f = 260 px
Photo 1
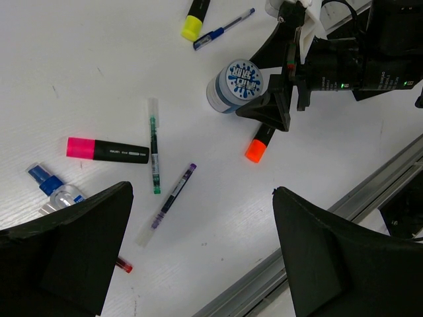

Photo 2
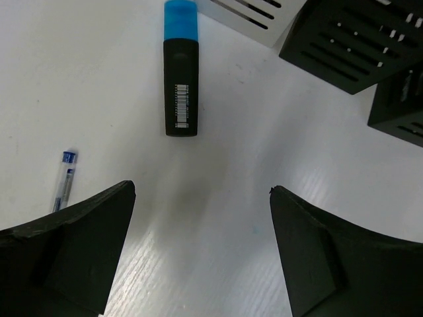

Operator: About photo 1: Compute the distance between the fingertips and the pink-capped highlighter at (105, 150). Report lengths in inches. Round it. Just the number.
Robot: 9
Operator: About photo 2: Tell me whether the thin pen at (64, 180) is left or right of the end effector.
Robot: left
